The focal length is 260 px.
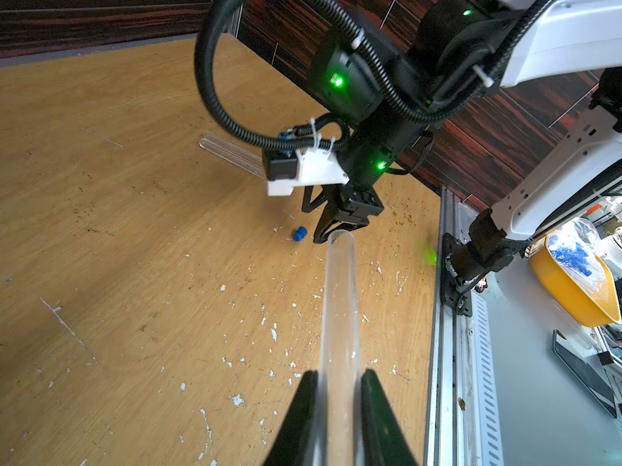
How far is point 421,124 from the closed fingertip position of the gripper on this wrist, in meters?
0.218

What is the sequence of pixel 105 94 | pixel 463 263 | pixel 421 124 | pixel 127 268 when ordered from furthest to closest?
pixel 463 263 → pixel 105 94 → pixel 127 268 → pixel 421 124

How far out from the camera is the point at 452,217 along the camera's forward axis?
0.672 m

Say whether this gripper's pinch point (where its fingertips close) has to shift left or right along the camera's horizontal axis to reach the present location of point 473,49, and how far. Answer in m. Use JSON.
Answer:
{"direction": "right", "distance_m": 0.116}

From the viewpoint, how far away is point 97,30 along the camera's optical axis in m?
0.470

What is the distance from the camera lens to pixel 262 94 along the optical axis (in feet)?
2.031

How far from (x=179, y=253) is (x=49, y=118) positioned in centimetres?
23.6

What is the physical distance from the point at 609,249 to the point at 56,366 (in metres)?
1.577

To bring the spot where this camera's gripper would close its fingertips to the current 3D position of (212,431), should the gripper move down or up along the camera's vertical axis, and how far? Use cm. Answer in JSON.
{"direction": "down", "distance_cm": 12.2}

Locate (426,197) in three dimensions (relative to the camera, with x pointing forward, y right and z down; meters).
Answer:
(0.687, 0.317, -0.089)

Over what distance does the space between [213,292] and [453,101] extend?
0.313 m

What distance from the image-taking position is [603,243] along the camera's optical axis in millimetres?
960

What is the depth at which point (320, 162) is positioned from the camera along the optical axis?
0.272 meters

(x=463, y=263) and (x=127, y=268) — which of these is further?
(x=463, y=263)

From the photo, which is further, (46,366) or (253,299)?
(253,299)

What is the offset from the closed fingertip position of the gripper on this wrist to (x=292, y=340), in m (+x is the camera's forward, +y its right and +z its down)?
(0.234, -0.031, 0.075)

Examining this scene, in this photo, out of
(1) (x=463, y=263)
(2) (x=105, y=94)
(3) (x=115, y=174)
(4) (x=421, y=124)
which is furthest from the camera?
(1) (x=463, y=263)

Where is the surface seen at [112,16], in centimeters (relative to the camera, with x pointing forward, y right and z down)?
(47.9, -33.0, -34.2)

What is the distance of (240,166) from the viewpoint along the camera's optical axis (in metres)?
0.457

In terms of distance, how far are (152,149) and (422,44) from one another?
1.232ft

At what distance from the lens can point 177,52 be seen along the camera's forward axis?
0.568 m

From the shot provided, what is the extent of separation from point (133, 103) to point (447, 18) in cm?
45.4

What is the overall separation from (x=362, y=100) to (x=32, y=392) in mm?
341

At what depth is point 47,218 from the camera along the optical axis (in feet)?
0.985

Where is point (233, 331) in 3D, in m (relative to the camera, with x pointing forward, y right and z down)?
(0.308, -0.086, 0.105)

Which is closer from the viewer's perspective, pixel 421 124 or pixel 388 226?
pixel 421 124

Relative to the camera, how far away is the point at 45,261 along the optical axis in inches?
10.95
